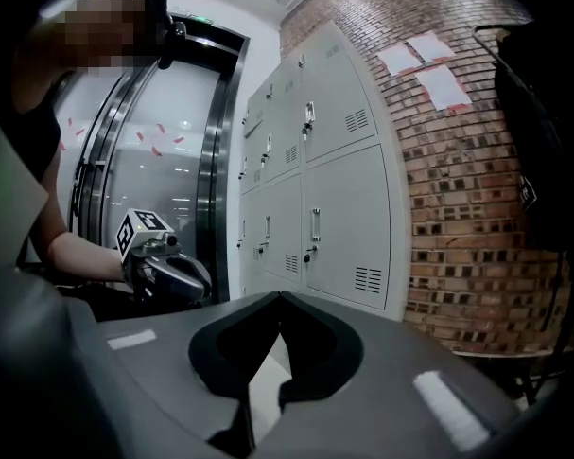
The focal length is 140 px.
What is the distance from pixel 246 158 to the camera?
2.869 ft

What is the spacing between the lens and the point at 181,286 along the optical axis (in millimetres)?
160

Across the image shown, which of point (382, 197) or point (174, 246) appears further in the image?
point (382, 197)

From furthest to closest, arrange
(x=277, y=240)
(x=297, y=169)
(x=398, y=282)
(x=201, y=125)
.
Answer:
(x=201, y=125) > (x=277, y=240) > (x=297, y=169) > (x=398, y=282)

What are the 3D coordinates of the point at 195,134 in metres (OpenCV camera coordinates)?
(-0.721, -0.747, 0.883)

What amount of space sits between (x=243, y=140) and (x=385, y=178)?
0.993 metres

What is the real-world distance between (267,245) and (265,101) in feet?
2.913

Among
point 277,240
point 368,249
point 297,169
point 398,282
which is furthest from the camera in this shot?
point 277,240

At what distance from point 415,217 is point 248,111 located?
4.169 ft

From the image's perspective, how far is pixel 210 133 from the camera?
0.943m

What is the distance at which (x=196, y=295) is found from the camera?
163 mm

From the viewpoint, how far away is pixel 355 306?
13.59 inches

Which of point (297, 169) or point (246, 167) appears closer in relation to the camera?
point (297, 169)

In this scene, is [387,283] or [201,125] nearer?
[387,283]

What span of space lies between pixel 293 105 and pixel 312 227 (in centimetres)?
57.3

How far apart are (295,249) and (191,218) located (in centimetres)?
81.5

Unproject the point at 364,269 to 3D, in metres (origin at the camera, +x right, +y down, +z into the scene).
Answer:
(0.198, 0.102, 0.333)

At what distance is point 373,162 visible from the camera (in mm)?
309

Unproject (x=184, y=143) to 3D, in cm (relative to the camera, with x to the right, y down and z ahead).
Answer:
(-77.4, -65.5, 84.4)

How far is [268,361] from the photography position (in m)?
0.613

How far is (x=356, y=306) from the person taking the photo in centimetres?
34.2

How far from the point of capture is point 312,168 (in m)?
0.466

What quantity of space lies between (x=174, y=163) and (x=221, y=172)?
398mm
